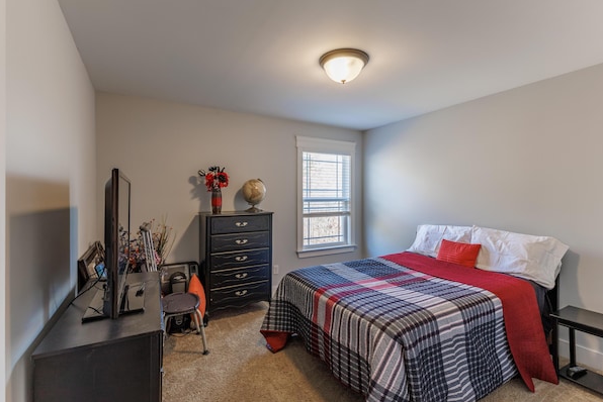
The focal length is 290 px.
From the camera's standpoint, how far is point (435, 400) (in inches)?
63.0

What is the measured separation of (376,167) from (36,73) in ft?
12.8

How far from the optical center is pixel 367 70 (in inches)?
94.9

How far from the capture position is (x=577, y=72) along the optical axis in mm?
2415

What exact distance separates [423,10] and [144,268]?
115 inches

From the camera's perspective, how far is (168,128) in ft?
10.7

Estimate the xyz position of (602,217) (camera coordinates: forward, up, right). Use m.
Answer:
(2.30, -0.13, 2.42)

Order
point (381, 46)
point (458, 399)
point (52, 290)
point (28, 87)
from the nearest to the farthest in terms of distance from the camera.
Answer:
point (28, 87)
point (52, 290)
point (458, 399)
point (381, 46)

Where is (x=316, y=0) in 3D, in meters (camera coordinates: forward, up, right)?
(1.56, 1.10, 0.08)

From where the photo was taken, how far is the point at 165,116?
3.23 metres

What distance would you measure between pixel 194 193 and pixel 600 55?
3.88m

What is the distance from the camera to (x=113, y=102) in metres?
2.99

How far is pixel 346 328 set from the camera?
1.85m

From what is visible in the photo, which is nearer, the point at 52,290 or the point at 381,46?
the point at 52,290

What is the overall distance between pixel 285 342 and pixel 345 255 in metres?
2.21

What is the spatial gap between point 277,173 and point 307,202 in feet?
2.13

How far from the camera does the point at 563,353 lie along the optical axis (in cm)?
246

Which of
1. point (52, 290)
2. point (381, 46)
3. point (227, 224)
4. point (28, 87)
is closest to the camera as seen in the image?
point (28, 87)

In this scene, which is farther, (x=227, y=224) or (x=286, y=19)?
(x=227, y=224)

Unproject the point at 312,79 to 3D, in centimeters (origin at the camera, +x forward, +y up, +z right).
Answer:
(260, 111, 10)

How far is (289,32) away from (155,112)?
6.67 ft

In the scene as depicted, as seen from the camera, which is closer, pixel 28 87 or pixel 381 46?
pixel 28 87

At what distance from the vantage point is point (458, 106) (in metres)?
3.32
